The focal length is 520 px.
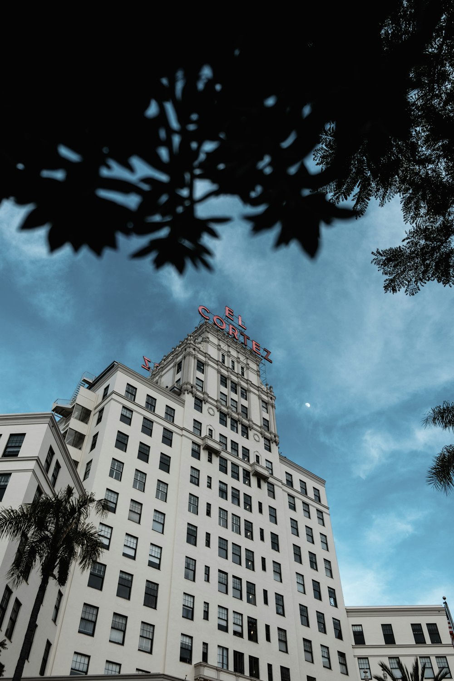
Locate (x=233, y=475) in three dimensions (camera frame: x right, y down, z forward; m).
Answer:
(0.66, 14.54, 56.03)

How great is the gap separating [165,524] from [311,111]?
46055mm

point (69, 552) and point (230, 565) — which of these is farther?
point (230, 565)

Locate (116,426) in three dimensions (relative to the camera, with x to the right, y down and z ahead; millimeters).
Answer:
(-10374, 8150, 48875)

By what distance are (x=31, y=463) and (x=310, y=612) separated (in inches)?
1391

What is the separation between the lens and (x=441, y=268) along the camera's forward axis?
13.2 m

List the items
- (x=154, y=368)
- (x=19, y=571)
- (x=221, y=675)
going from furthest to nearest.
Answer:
(x=154, y=368) > (x=221, y=675) > (x=19, y=571)

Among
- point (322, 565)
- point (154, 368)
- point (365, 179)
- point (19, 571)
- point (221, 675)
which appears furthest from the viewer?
point (154, 368)

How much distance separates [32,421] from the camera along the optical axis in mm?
34250

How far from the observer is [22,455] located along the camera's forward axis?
106ft

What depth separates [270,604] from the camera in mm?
48844

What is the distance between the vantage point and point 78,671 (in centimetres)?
3447

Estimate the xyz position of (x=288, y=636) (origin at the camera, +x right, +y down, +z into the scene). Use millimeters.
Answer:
(5795, 27658, 48500)

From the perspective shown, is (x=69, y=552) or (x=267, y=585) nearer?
(x=69, y=552)

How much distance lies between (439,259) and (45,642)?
33.2m

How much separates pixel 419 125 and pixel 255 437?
5384cm

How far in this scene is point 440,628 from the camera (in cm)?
6097

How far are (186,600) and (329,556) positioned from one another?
2254 cm

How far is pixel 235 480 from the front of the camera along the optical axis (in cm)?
5566

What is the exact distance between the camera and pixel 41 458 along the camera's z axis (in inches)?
1292

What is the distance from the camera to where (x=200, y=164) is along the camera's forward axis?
418 cm

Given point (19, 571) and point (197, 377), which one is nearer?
point (19, 571)

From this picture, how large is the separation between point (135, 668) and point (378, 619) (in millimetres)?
34770
